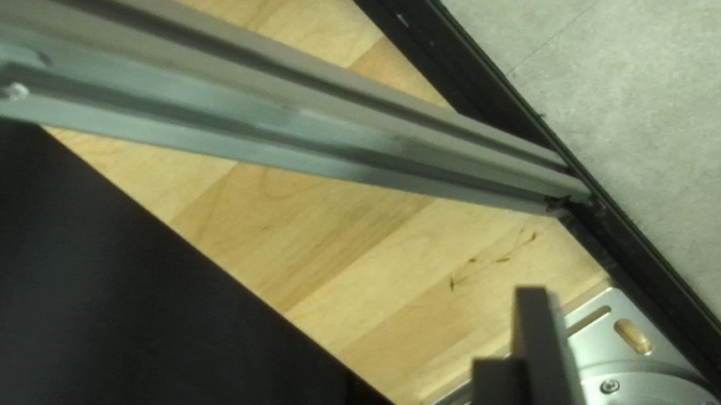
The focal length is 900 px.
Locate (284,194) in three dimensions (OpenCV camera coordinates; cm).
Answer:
(-3.3, -0.3, 40.4)

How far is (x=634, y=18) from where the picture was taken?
0.36 meters

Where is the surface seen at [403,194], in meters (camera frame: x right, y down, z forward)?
(0.020, -0.003, 0.403)

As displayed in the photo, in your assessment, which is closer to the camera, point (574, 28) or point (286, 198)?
point (574, 28)

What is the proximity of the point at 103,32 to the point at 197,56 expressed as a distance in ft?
0.07

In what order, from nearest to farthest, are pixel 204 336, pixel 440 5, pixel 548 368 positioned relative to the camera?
pixel 548 368
pixel 440 5
pixel 204 336

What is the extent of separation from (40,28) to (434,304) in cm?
31.7

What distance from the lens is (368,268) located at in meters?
0.42

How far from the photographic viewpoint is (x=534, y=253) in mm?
418

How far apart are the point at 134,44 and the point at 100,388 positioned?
1.284ft

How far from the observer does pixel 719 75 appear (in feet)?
1.21

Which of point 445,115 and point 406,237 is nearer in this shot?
point 445,115

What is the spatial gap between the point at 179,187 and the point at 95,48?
10.28 inches

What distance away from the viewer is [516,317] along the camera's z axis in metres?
0.13

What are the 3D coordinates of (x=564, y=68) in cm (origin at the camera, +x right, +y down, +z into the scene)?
(8.4, -5.5, 36.8)

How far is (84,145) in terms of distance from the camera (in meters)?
0.39

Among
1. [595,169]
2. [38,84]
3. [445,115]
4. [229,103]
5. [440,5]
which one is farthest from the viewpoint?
[595,169]

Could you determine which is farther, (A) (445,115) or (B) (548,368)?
(A) (445,115)

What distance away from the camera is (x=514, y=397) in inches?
4.99

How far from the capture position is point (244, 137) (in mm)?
194

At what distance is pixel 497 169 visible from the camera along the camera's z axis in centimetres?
29.3

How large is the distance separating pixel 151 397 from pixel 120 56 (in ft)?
1.37

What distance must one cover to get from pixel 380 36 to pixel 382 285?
4.90 inches
